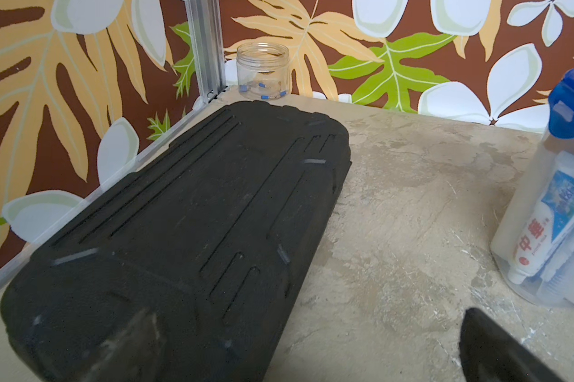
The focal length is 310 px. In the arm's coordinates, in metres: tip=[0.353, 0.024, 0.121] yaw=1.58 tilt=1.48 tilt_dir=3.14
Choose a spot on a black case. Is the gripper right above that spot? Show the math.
Black case: pixel (182, 238)
Where the gripper would land: below the picture
Offset right in the picture ~ -0.069 m
Offset up in the picture ~ 0.070 m
Picture right, in the arm's axes = (cos(yaw), sin(yaw)) = (cos(1.58), sin(1.58)) = (-0.009, 1.000)
Picture up, in the arm's axes = (-sin(yaw), cos(yaw)) = (-1.000, -0.009)
Move = offset right * picture right + offset up * picture up = -0.069 * (-0.009, 1.000) + 0.070 * (-1.000, -0.009) = (-0.069, -0.070) m
Goal = tip + move = (0.353, 0.024) + (-0.069, -0.070) = (0.284, -0.046) m
Length of the move = sqrt((-0.069)**2 + (-0.070)**2) = 0.098 m
Lined up (within 0.02 m)? 0.098 >= 0.02, so no
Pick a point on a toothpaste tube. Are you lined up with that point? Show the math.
Toothpaste tube: pixel (544, 225)
Where the gripper would land: below the picture
Offset right in the picture ~ 0.160 m
Offset up in the picture ~ 0.094 m
Picture right, in the arm's axes = (cos(yaw), sin(yaw)) = (cos(1.58), sin(1.58)) = (-0.009, 1.000)
Picture up, in the arm's axes = (-sin(yaw), cos(yaw)) = (-1.000, -0.009)
Move = offset right * picture right + offset up * picture up = 0.160 * (-0.009, 1.000) + 0.094 * (-1.000, -0.009) = (-0.095, 0.159) m
Goal = tip + move = (0.353, 0.024) + (-0.095, 0.159) = (0.258, 0.183) m
Length of the move = sqrt((-0.095)**2 + 0.159**2) = 0.185 m
Lined up (within 0.02 m)? 0.185 >= 0.02, so no
